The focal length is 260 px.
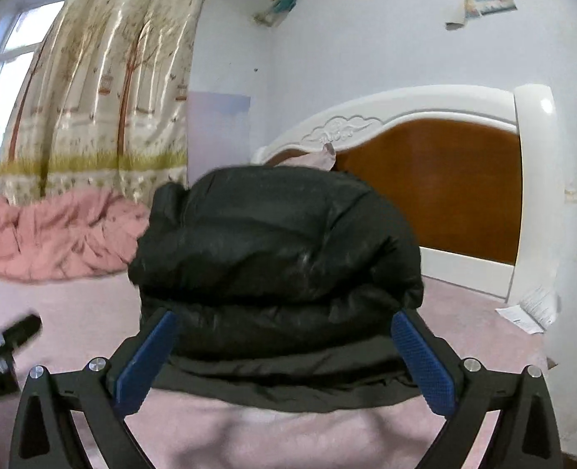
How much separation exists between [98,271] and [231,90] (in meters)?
1.319

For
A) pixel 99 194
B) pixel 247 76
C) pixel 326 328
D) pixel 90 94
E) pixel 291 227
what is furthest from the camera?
pixel 247 76

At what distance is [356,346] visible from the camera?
17.7cm

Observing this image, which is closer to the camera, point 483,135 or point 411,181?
point 483,135

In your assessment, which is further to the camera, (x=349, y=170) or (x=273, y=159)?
(x=273, y=159)

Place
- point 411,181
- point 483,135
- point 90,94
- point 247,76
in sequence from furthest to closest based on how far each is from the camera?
point 247,76, point 90,94, point 411,181, point 483,135

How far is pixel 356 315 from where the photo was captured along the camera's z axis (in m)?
0.165

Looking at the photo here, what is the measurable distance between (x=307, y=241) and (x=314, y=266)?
0.075 ft

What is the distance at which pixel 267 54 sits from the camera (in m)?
1.430

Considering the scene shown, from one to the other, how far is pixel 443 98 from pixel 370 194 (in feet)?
1.727

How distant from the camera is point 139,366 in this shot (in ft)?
0.221

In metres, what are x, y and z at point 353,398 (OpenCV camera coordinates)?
(0.056, 0.141, 0.183)

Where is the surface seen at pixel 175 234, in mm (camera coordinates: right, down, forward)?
(-92, 0, 193)

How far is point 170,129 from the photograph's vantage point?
1.178m

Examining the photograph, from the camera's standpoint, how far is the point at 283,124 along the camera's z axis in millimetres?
1288

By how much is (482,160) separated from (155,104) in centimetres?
142.4

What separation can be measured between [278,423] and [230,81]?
5.457 ft

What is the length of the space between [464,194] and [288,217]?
0.497 meters

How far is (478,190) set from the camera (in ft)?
1.464

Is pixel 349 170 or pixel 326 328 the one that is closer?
pixel 326 328

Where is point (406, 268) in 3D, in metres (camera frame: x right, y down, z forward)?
(0.080, 0.023, 0.159)

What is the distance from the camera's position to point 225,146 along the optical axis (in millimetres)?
1409

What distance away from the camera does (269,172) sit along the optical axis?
24.0 centimetres
